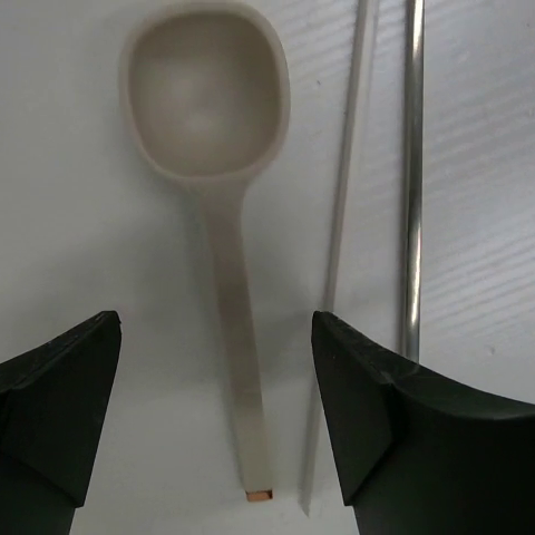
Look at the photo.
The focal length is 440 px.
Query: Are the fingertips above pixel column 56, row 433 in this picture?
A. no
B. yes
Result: B
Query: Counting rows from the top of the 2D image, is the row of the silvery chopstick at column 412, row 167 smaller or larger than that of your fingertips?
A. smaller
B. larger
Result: A
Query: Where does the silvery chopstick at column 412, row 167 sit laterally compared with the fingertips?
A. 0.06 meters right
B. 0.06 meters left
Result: A
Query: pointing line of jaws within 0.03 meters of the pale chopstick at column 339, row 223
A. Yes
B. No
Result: B
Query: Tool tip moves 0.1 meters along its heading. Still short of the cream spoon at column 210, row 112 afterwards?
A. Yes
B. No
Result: B
